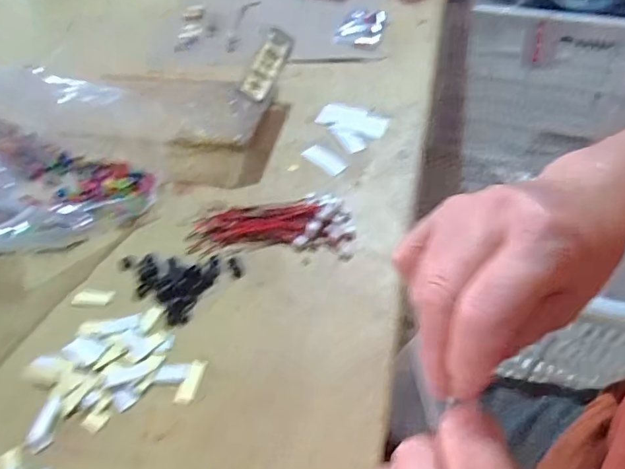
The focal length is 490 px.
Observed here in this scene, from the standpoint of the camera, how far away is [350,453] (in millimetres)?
289

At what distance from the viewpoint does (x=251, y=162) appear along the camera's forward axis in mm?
473

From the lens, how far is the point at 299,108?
0.53 meters

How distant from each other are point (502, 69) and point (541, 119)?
0.14 m

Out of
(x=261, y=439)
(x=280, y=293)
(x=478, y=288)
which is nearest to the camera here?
(x=478, y=288)

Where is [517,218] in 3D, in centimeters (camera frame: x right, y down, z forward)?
(7.9, -0.6, 18.4)

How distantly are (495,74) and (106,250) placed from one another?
795 millimetres

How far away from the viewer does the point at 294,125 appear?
51.1 centimetres

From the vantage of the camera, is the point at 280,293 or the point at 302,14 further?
the point at 302,14

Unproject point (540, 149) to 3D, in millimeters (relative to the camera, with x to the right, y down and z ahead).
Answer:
(478, -177, 1002)

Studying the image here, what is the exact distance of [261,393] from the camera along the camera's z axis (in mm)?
323

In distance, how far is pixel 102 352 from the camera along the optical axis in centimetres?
35.3

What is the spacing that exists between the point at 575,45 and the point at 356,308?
2.491 ft

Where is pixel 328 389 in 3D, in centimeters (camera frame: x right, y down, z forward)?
(1.1, 10.2, 31.8)

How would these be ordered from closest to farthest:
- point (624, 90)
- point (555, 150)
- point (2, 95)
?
1. point (2, 95)
2. point (624, 90)
3. point (555, 150)

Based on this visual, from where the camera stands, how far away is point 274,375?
330mm

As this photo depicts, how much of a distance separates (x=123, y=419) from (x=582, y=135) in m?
0.98

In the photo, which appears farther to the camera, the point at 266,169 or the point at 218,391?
the point at 266,169

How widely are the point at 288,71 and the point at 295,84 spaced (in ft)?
0.09

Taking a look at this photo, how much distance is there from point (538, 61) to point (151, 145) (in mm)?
726

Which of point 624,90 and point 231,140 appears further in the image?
point 624,90

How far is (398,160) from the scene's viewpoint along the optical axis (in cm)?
46.4

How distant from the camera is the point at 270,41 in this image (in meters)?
0.50
